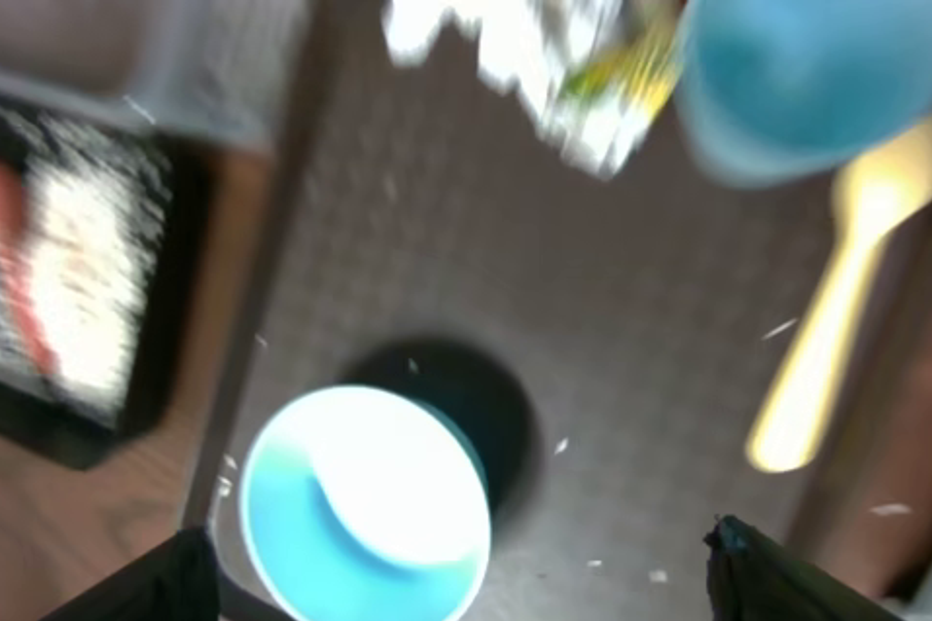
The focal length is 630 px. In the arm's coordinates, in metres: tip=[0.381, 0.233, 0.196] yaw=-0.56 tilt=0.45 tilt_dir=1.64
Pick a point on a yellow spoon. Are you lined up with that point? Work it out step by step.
Yellow spoon: at (892, 182)
Going straight down, the gripper lands at: (575, 395)
Gap right in the picture ≈ 0.122 m
Gap up in the picture ≈ 0.092 m
Picture right, in the arm's axes = (cos(yaw), sin(yaw)) = (cos(-0.56), sin(-0.56)) = (0.847, -0.531)
Picture up, in the arm's axes = (-sin(yaw), cos(yaw)) = (0.531, 0.847)
Move = gap right × picture right + gap up × picture up = 0.122 × (0.847, -0.531) + 0.092 × (0.531, 0.847) = (0.152, 0.013) m
Target = tip + move = (0.381, 0.233) + (0.152, 0.013) = (0.533, 0.246) m
Distance to move = √(0.152² + 0.013²) = 0.153 m
Lined up (within 0.02 m)? 0.153 ≥ 0.02, so no
